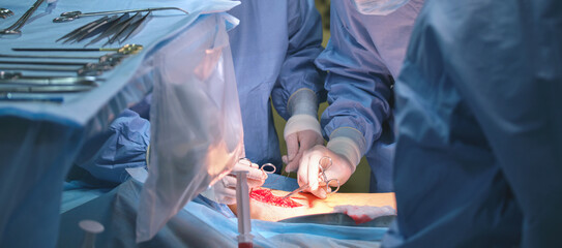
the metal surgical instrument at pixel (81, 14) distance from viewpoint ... 1.116 m
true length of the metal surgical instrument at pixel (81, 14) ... 0.180 m
